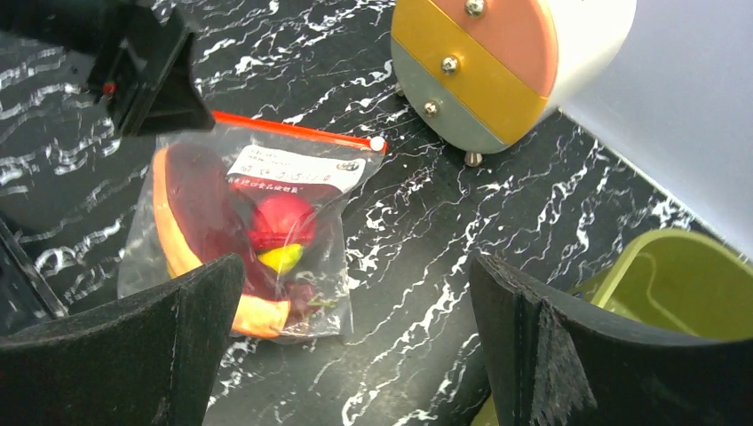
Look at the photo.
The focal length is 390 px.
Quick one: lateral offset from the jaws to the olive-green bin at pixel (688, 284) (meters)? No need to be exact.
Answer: I'd say 0.33 m to the right.
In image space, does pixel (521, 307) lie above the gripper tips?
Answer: No.
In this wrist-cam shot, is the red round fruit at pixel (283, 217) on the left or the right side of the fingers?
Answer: Left for the red round fruit at pixel (283, 217).
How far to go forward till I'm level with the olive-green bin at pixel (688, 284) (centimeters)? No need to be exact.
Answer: 11 cm or so.
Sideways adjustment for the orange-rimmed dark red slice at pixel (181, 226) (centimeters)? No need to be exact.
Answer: 18 cm to the left to line up with the orange-rimmed dark red slice at pixel (181, 226).
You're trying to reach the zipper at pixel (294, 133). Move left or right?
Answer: Looks like left.
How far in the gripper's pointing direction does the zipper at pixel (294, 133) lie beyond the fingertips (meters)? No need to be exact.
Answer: Looks like 0.29 m.
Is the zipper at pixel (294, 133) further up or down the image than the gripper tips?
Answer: In the image, the zipper at pixel (294, 133) appears further up.
